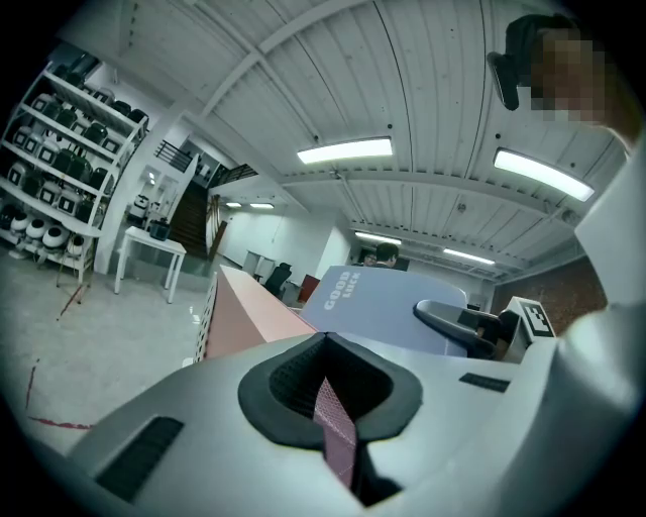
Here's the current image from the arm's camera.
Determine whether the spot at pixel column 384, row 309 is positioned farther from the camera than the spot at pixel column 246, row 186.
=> No.
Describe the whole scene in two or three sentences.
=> This is a wide fisheye view of a large indoor space with a white ribbed ceiling, bright strip lights and a grey floor. Shelves full of black and white equipment stand on the left, near a small white table and a staircase. Pale grey parts with a black-rimmed opening fill the foreground, with a bluish object and a pink one behind them, and a person in a dark cap leans in at the upper right.
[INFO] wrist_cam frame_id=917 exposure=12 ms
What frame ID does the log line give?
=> The log line gives a frame ID of 917.
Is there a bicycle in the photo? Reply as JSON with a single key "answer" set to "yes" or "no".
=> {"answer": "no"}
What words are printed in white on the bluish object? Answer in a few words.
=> Good Luck
